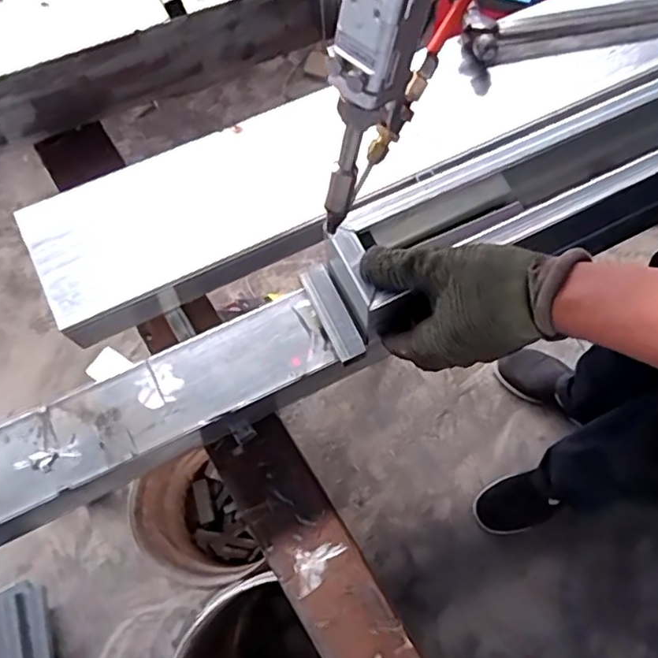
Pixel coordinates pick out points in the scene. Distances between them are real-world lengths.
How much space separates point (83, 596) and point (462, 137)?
108.2 centimetres

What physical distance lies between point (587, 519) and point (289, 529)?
0.798 m

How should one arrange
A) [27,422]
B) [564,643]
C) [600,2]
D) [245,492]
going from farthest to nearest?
[564,643], [600,2], [245,492], [27,422]

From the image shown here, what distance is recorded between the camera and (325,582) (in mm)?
570

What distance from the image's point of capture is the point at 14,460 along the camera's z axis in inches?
20.67

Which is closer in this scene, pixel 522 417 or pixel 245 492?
pixel 245 492

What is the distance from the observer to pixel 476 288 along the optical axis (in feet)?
1.308

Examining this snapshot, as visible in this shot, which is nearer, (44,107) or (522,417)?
(44,107)

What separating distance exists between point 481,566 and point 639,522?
327 millimetres

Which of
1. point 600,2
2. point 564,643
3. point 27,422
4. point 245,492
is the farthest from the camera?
point 564,643

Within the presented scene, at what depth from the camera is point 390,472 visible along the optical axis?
122.3 centimetres

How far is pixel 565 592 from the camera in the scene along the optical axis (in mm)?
1114

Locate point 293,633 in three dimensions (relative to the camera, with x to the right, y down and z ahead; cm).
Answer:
(-6.4, 59.1, 114.5)

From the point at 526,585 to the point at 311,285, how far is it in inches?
35.57

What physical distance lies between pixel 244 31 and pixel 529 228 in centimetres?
44.9

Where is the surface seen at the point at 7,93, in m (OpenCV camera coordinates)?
(-0.334, -0.247, 0.674)

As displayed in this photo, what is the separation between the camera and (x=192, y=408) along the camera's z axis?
1.745 ft

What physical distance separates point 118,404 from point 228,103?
1180 millimetres

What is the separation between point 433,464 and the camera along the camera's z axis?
122.4 cm

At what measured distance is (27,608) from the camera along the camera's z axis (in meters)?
1.130

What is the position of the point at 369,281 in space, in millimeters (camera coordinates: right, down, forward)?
(33, -35, 450)

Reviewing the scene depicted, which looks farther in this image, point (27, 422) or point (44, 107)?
point (44, 107)

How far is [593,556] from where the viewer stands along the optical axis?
1116mm
